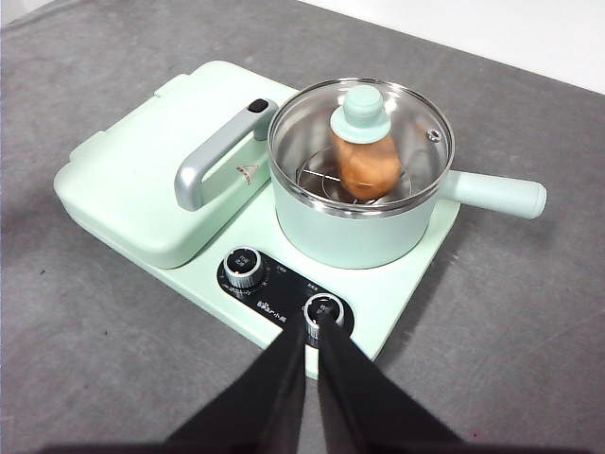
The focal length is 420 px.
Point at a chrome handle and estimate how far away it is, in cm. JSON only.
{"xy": [255, 117], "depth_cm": 40.9}
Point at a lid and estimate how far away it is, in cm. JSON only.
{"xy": [303, 161], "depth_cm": 41.3}
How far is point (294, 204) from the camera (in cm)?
35.1
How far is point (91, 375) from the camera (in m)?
0.39
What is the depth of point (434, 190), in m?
0.34
